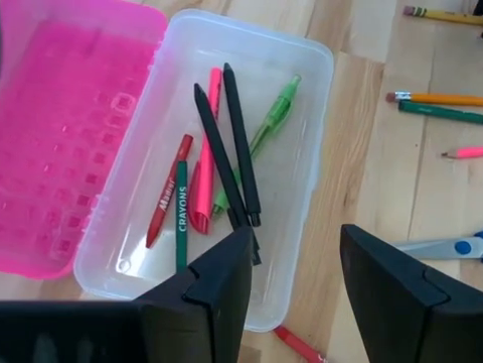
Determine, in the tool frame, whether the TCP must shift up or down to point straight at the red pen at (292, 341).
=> Down.
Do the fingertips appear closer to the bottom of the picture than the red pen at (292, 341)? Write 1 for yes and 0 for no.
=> 0.
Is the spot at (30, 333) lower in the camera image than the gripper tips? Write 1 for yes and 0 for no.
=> 1.
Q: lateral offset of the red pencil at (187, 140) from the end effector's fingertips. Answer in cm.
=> Left: 7 centimeters.
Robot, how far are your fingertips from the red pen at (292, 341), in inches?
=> 6 inches.
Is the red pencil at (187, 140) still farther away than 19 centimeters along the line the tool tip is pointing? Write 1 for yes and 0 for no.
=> 0
